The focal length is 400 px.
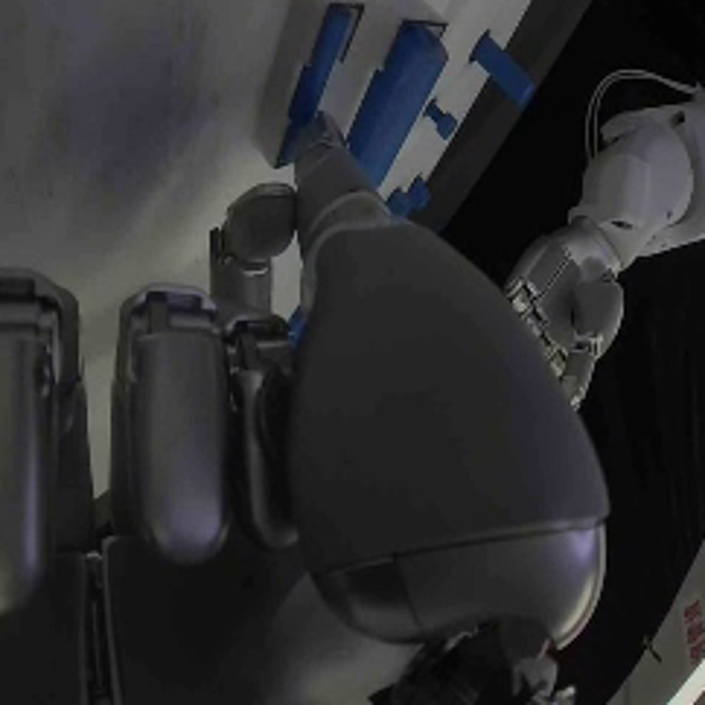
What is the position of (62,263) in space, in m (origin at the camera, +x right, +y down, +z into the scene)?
(-0.087, -0.018, 0.096)

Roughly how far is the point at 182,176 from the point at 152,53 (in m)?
0.041

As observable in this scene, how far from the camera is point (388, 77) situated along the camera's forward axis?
0.136 m

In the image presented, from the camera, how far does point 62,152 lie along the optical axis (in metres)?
0.073

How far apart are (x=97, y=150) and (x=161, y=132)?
0.020 meters

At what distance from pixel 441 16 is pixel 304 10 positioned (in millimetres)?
96

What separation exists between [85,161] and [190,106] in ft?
0.109

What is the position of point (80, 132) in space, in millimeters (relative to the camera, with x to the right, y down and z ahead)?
(-66, -41, 74)

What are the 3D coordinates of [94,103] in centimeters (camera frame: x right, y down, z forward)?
(-6.1, -4.6, 7.1)

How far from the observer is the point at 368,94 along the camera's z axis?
0.145 m

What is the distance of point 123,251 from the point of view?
0.115 m

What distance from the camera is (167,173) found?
0.107 metres

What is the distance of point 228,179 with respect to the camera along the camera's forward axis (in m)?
0.134

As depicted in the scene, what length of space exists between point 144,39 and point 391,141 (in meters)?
0.109

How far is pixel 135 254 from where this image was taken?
0.121 meters

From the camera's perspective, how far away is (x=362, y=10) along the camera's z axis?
0.121 metres

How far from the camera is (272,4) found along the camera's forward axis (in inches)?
3.60

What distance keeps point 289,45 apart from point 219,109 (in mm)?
29
